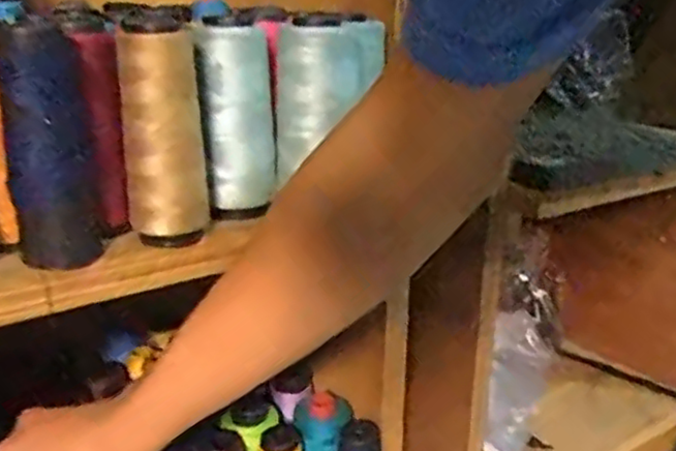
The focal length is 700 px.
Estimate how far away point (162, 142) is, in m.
0.351
